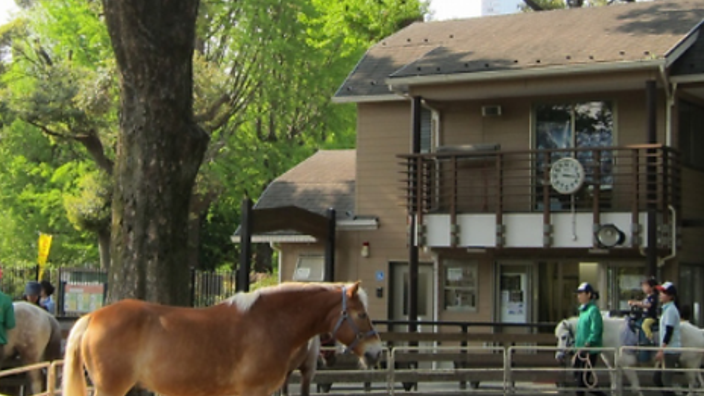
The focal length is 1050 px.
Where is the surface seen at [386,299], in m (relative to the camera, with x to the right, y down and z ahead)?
(0.82, 2.45, 25.29)

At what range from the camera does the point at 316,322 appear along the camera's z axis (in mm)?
9706

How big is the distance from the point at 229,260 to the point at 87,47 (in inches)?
462

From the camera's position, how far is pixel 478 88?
22419 mm

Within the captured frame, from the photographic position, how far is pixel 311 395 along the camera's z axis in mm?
14168

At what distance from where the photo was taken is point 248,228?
1714 cm

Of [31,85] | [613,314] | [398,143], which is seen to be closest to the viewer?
[613,314]

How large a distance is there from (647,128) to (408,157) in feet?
15.7

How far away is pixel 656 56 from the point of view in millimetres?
20284

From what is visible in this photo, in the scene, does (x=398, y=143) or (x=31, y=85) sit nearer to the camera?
(x=398, y=143)

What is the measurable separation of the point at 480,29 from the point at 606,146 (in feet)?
18.6

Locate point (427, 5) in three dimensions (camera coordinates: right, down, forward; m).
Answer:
(2.91, -7.50, 41.41)

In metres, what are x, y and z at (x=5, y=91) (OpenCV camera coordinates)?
(-11.92, -3.66, 35.58)

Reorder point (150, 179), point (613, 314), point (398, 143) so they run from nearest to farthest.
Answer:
point (150, 179) < point (613, 314) < point (398, 143)

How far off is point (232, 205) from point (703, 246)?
839 inches

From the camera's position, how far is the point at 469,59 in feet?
74.9

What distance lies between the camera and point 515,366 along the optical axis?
16.7 metres

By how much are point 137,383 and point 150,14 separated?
5858 mm

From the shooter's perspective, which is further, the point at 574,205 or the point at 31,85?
the point at 31,85

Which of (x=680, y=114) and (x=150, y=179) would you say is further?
(x=680, y=114)

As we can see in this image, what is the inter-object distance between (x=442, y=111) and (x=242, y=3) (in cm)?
1388

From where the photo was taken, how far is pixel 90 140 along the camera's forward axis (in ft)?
111

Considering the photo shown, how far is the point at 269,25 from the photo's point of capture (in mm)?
35395
